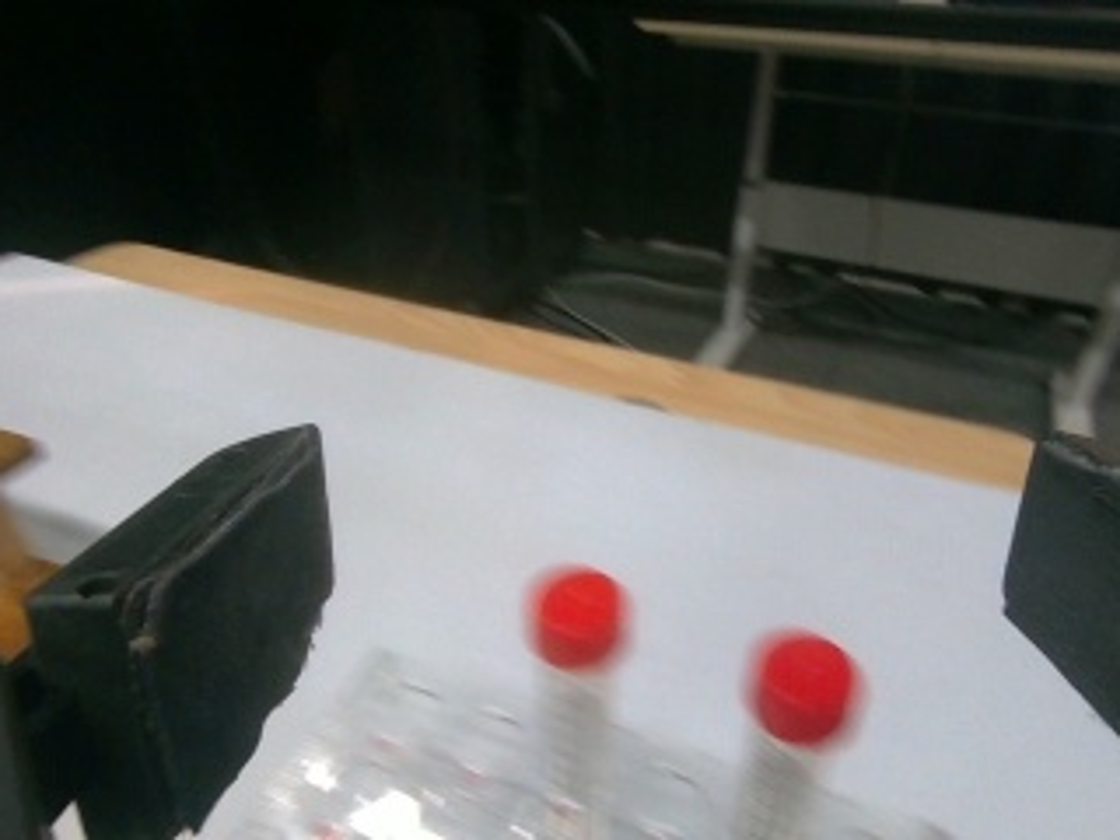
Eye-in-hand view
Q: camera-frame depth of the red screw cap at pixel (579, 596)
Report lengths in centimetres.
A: Depth: 16.1 cm.
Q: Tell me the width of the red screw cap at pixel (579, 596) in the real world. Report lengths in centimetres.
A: 1.8 cm or so.
